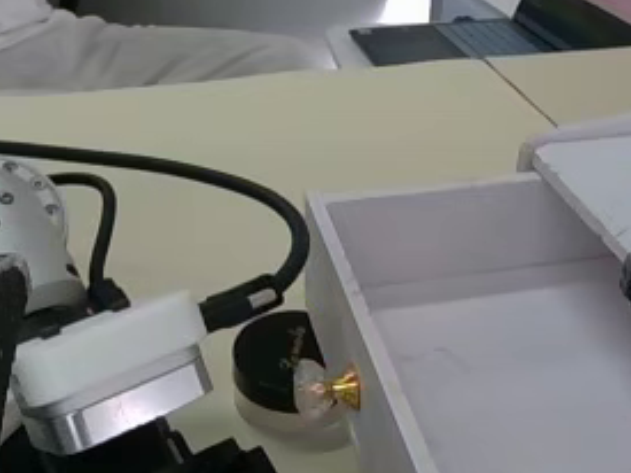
depth of the point at <570, 249>
approx. 331 millimeters

Given 770 millimeters, is the point at <519, 242> nearer the camera than that? True or false?
true

From the viewpoint of this shot, is the point at <12, 308> under 200 millimeters away? True or false?
true

